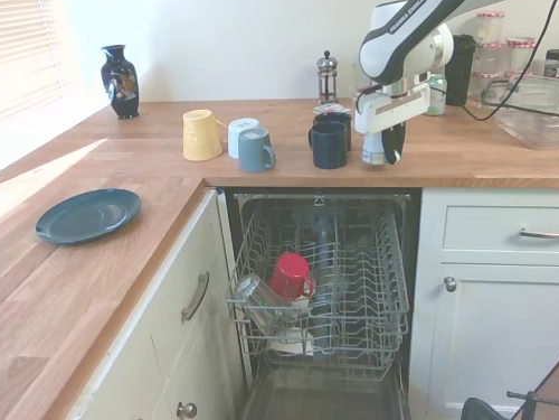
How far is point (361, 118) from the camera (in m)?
0.913
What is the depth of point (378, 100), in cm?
91.2
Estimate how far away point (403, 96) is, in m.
0.930
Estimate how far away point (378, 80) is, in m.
0.792
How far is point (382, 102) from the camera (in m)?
0.920
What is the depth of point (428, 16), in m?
0.672
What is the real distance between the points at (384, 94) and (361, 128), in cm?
8.4
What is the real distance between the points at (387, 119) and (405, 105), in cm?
5.7
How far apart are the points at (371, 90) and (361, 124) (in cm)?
7.3
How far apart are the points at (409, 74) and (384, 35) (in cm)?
9.2
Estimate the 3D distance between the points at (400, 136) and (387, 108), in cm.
9.1
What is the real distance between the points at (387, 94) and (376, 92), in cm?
2.4
